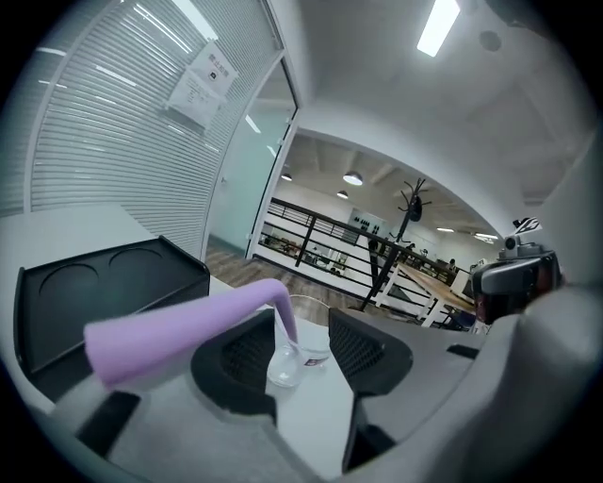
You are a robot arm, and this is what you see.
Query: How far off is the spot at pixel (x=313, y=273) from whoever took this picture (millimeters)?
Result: roughly 2265 millimeters
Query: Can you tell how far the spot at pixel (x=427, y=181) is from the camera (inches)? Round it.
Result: roughly 68 inches
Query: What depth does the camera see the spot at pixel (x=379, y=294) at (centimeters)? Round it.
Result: roughly 212 centimeters
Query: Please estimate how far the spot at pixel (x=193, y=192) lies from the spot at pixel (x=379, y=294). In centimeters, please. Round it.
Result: roughly 271 centimeters
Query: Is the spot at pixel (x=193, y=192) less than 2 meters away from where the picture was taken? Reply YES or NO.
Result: YES
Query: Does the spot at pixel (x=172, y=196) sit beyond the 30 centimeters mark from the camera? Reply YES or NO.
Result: YES
